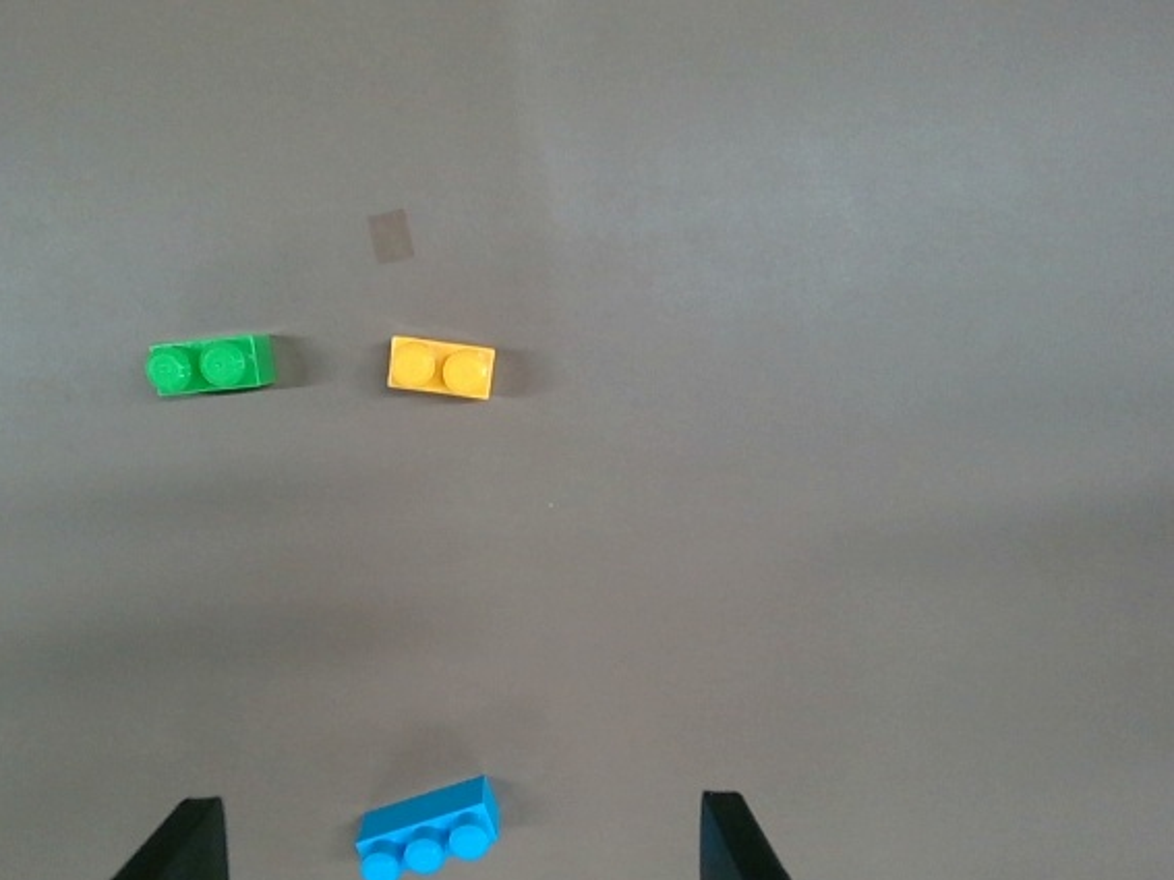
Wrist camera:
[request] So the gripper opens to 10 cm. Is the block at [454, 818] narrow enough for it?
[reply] Yes
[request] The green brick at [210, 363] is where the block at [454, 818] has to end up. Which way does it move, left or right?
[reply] Left
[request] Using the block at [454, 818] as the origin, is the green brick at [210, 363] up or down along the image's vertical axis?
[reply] Up
